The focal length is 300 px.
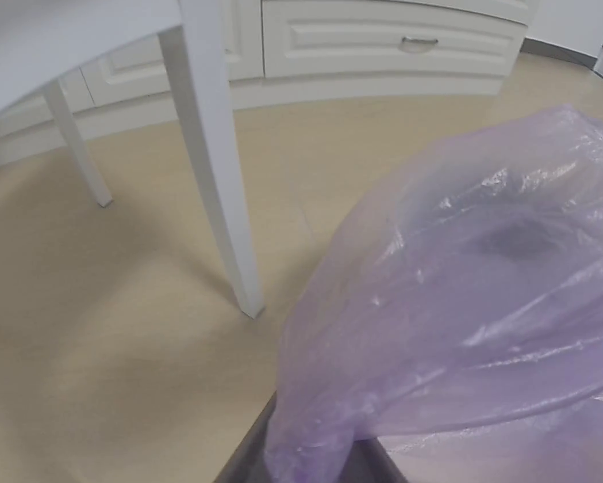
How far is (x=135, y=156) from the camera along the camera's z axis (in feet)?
1.936

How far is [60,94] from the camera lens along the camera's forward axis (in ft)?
1.082

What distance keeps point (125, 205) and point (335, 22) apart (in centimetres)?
58.5

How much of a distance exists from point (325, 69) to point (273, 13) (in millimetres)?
190

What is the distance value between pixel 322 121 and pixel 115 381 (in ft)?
2.132

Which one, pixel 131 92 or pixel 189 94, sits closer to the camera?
pixel 189 94

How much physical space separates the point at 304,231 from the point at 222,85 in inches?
13.36

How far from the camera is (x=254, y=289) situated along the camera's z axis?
1.100ft

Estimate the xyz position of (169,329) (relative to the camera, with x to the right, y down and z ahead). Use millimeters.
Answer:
(-178, 119, 374)

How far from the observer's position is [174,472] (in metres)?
0.272

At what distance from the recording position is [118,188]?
53.1 centimetres

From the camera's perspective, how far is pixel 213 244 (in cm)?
46.0

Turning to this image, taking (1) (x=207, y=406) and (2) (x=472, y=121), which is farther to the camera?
(2) (x=472, y=121)

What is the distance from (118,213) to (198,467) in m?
0.429

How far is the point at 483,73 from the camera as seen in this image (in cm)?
75.0

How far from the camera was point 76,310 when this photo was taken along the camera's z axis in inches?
14.93

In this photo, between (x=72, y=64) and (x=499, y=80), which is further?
(x=499, y=80)

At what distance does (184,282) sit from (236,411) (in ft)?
0.636

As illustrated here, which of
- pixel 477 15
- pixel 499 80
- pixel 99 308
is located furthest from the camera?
pixel 499 80

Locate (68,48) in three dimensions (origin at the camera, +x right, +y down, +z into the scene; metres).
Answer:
(-0.085, -0.069, 0.078)

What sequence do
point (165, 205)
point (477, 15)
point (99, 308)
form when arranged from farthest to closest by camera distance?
point (477, 15) → point (165, 205) → point (99, 308)

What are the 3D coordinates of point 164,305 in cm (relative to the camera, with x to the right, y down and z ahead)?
(-19.3, 9.1, 39.3)

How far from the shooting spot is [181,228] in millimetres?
475
